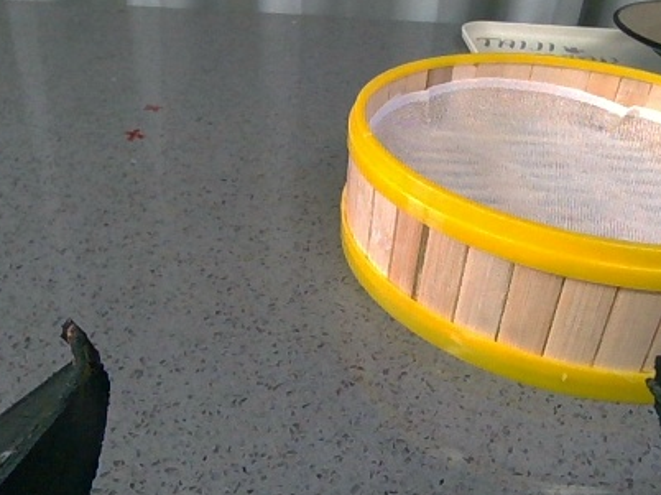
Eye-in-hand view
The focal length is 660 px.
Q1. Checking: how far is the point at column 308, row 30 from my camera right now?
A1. 69 cm

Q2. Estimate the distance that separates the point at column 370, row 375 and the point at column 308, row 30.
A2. 52 cm

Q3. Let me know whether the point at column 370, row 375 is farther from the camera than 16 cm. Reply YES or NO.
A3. YES

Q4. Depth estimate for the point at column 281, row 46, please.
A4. 63 cm

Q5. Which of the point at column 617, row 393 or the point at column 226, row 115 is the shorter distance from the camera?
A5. the point at column 617, row 393

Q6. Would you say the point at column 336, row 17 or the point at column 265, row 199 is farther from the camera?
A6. the point at column 336, row 17

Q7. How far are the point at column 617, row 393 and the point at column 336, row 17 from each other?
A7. 59 cm

